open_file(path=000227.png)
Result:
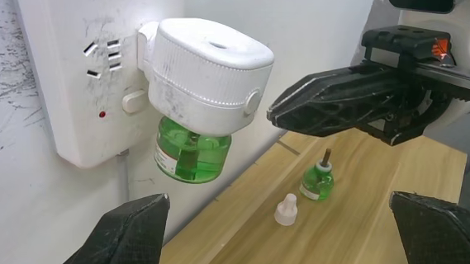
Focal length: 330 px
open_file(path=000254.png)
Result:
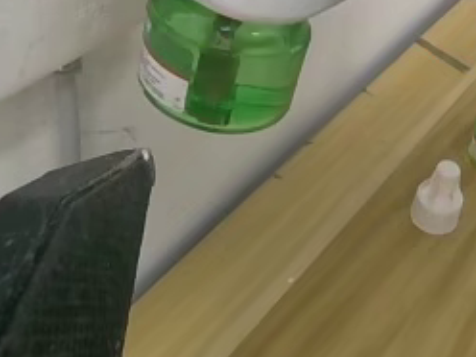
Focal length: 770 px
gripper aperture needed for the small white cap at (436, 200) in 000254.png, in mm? 26 mm
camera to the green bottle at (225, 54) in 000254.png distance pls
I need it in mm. 180 mm
